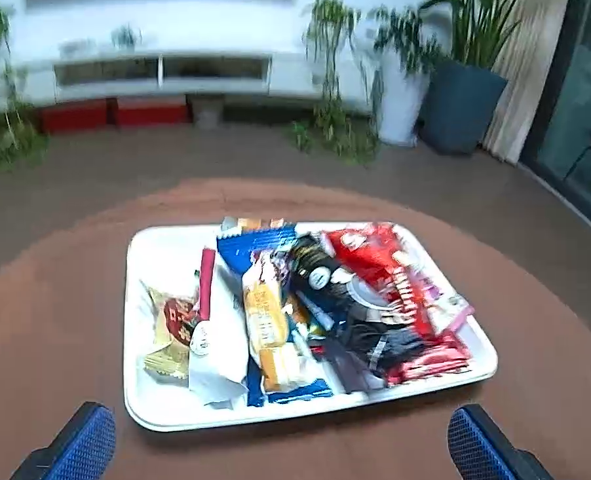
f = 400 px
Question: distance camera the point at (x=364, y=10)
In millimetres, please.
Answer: approx. 2038 mm

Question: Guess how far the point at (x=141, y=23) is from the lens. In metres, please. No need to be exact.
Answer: approx. 1.78 m

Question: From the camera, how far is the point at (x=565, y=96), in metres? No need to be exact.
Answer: approx. 2.23 m

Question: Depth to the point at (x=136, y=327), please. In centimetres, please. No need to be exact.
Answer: approx. 32 cm

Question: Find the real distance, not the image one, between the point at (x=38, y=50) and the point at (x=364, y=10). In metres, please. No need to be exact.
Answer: approx. 1.77 m

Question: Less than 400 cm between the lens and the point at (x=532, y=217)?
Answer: yes

